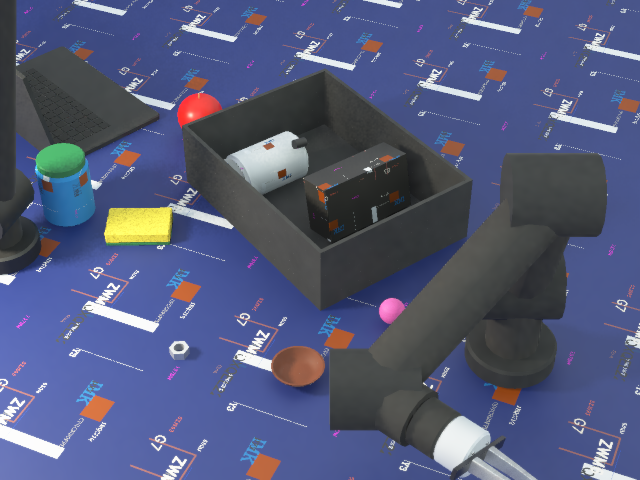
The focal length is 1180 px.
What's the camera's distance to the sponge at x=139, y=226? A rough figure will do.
1.9 m
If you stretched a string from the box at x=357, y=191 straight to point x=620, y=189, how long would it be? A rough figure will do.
0.5 m
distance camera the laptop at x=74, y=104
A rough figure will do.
2.2 m
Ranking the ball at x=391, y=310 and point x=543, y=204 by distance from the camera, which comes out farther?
the ball at x=391, y=310
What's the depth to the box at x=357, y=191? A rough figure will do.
1.9 m
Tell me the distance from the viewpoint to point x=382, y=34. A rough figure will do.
2.4 m
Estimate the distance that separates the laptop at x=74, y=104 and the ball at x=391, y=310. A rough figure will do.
0.8 m
